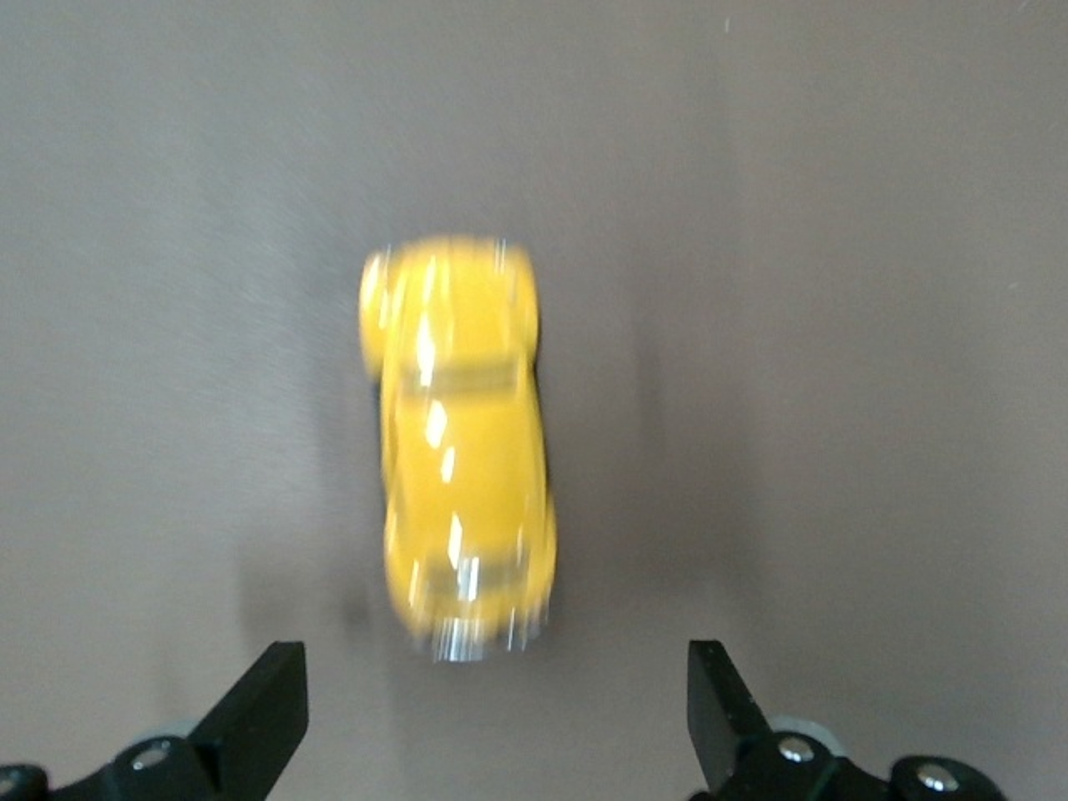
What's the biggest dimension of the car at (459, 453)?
12.6 centimeters
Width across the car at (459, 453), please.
4.2 centimeters
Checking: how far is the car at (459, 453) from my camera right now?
15.5 centimeters
